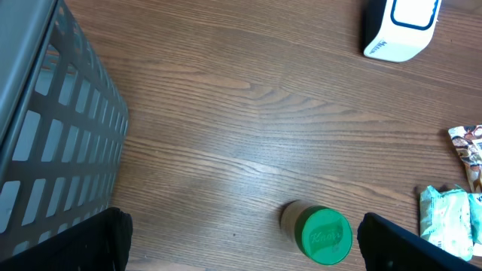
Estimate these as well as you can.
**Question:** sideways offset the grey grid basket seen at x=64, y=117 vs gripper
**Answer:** left by 112 mm

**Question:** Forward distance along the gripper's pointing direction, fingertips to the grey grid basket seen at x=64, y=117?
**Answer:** around 73 mm

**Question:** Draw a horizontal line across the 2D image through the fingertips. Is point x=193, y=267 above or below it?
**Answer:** below

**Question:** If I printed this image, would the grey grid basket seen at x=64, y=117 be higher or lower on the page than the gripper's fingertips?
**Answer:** higher

